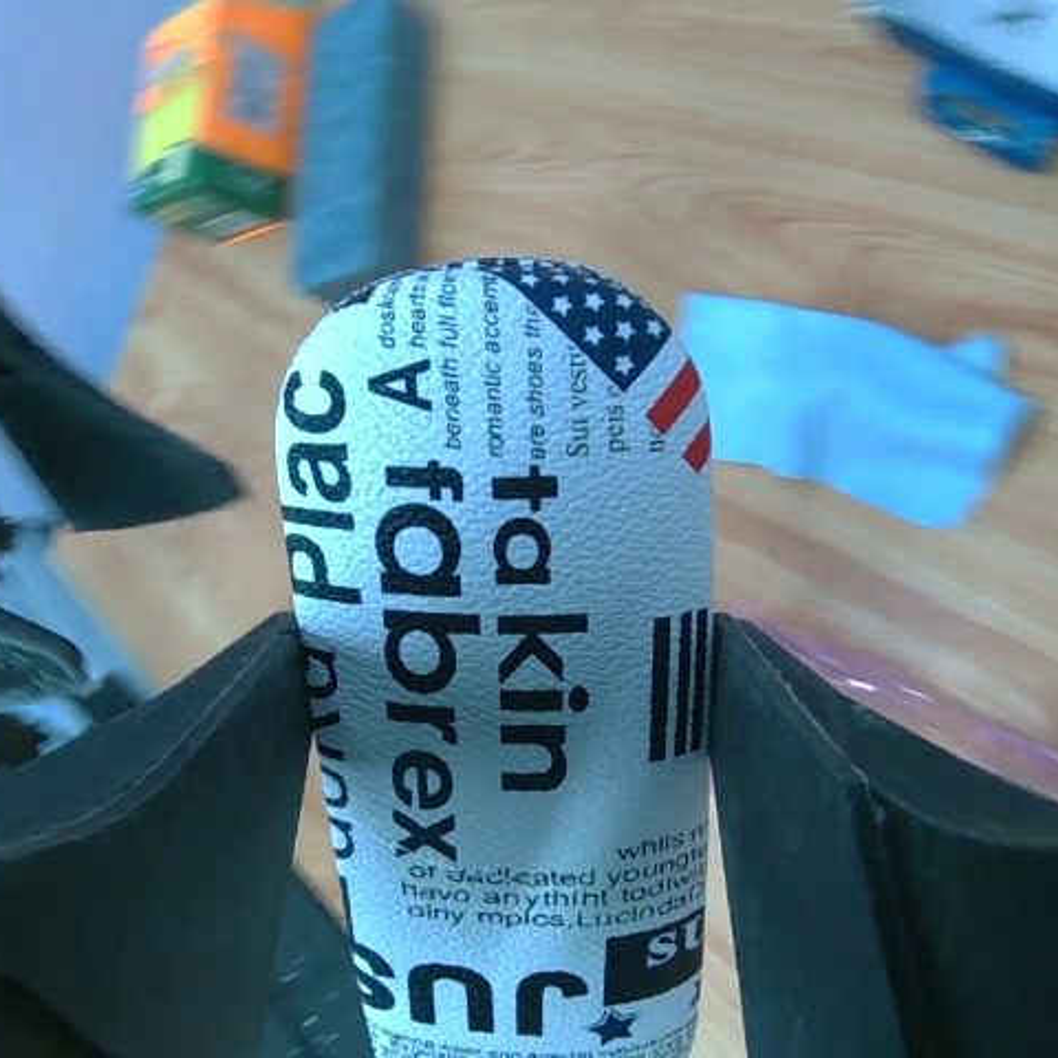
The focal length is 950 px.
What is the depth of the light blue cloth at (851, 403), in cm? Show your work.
Physical size ≈ 5.9 cm
Edge pixels: (838, 490), (865, 320)
Size in the image = √((865 − 838)² + (490 − 320)²) = 172 px
Distance = focal length × physical size / size in the image = 950 × 5.9 / 172 = 32.6 cm
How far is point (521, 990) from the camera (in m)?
0.141
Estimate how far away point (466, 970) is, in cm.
14.2
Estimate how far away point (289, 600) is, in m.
0.531
